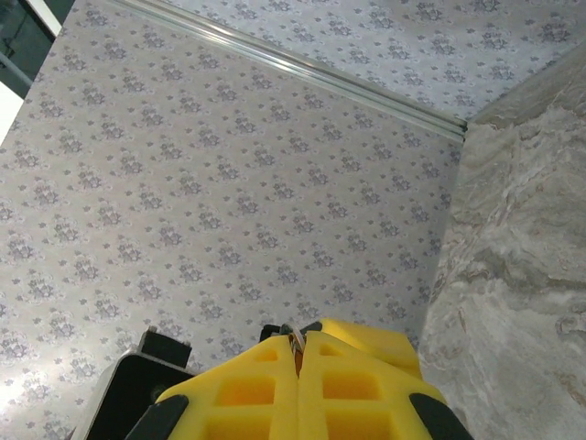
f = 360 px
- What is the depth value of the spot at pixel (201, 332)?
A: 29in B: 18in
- A
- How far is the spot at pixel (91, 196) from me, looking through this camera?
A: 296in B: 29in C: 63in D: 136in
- B
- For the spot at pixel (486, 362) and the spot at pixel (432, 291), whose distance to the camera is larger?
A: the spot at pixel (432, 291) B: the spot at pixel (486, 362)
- A
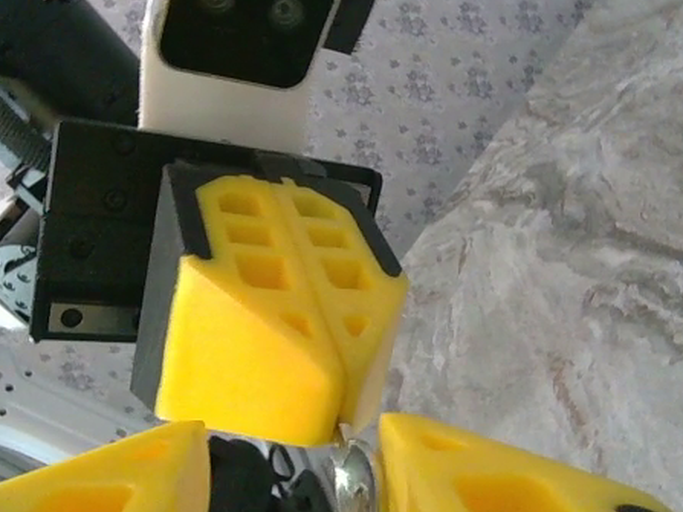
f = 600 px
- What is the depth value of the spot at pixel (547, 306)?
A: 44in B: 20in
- B
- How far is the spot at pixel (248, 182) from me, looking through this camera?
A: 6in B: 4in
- A
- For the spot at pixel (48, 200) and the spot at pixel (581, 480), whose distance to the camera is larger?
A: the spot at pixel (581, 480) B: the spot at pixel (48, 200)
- B
